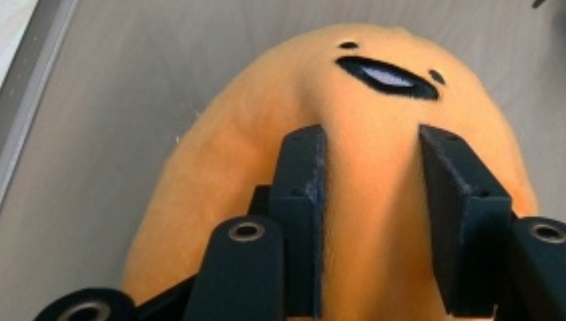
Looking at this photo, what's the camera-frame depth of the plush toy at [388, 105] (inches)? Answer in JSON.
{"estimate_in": 3.5}
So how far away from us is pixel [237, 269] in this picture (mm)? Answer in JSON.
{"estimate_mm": 63}
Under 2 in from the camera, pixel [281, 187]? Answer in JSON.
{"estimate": false}
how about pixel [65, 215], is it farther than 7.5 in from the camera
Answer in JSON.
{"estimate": false}
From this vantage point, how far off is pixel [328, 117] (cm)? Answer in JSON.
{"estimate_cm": 9.0}
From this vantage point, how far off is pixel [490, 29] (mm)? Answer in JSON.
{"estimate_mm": 157}
